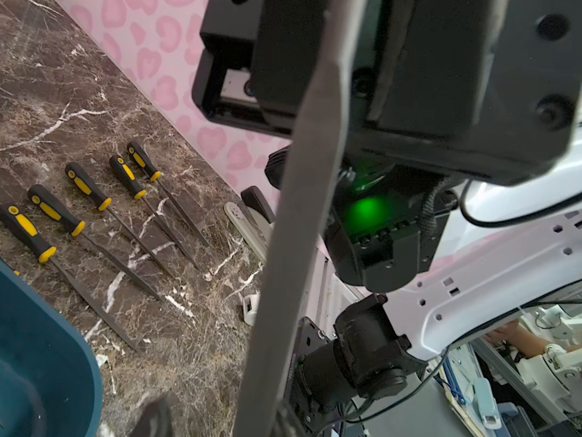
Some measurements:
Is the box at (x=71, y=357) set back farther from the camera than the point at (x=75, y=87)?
No.

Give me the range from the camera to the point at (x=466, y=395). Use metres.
The point at (x=466, y=395) sits about 0.785 metres away.

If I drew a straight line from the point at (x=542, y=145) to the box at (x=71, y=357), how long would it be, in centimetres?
Around 26.2 centimetres, point to point.

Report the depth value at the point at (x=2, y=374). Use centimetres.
22.0 centimetres.

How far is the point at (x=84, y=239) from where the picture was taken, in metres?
About 0.341 metres.

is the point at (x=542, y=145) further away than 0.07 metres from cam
Yes.

